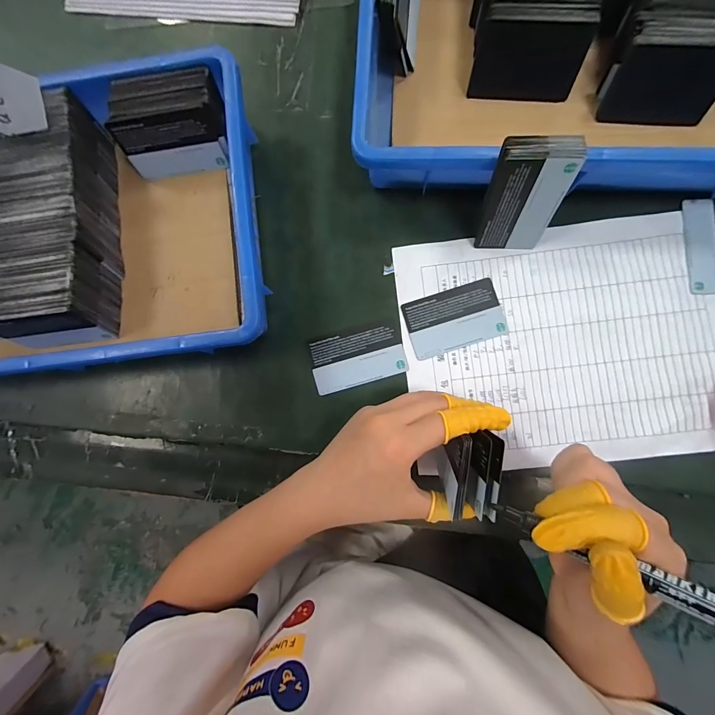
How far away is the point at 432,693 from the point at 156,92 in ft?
1.599

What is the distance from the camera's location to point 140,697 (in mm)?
227

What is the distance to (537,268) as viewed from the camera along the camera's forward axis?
30.1cm

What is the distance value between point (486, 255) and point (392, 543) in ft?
1.087

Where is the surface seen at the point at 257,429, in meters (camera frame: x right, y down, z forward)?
(-0.091, 0.066, 0.302)

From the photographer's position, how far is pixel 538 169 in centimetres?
23.6

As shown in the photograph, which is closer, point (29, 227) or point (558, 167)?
point (558, 167)

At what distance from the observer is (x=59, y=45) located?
36.5cm

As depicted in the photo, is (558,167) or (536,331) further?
(536,331)

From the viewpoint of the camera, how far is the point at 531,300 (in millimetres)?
299

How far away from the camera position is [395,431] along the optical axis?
0.710 ft

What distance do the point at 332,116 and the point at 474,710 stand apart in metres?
0.479

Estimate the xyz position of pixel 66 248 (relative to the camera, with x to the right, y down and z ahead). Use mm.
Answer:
(-228, -85, 261)

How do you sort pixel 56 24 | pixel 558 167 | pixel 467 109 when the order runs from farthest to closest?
1. pixel 56 24
2. pixel 467 109
3. pixel 558 167

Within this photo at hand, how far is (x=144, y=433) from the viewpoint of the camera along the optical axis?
30.7 cm

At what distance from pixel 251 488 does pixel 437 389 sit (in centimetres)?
19.5

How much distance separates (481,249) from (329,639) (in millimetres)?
338

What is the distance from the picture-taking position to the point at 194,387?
31.0cm

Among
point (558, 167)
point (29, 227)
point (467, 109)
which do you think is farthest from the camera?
point (467, 109)

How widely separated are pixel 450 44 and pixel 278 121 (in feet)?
0.588

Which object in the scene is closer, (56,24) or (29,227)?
(29,227)

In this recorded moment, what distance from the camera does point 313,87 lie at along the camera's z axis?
0.327 meters

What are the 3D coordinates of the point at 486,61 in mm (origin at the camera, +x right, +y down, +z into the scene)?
(112, -257, 290)
